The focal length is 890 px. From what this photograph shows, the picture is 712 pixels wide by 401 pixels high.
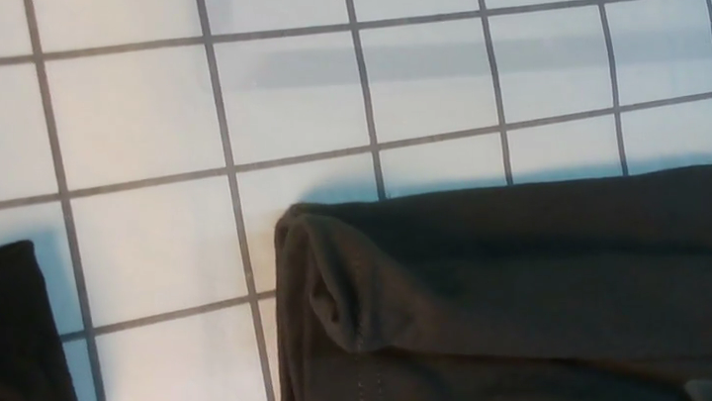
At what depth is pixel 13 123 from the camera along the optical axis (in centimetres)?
25.4

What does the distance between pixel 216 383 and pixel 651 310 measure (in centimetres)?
15.1

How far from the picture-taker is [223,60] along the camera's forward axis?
0.273 m

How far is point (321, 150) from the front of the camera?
28.1 centimetres

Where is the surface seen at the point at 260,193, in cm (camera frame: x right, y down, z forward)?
(-2.9, -0.2, 27.4)

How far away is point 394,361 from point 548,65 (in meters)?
0.116

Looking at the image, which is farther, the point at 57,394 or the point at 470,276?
the point at 470,276

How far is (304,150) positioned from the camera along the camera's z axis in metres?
0.279

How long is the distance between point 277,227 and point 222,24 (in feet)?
0.208

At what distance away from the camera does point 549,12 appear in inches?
12.22

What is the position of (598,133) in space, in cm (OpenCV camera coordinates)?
(8.6, -2.4, 31.4)

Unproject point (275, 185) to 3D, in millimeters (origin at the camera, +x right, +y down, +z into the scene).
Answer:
(-25, -5, 275)

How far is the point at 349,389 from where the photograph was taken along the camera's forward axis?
275 mm

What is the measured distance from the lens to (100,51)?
262 mm

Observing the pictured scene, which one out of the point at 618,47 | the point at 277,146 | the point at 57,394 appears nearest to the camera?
the point at 57,394

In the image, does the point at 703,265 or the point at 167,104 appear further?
the point at 703,265

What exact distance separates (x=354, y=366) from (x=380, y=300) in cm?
2.3

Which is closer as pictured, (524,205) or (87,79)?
(87,79)

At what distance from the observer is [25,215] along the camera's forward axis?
253 millimetres

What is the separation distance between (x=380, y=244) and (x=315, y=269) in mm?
25

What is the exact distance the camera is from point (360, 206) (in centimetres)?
28.1

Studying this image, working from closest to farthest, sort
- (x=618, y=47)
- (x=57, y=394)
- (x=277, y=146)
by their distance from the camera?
(x=57, y=394), (x=277, y=146), (x=618, y=47)

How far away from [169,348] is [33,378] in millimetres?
42
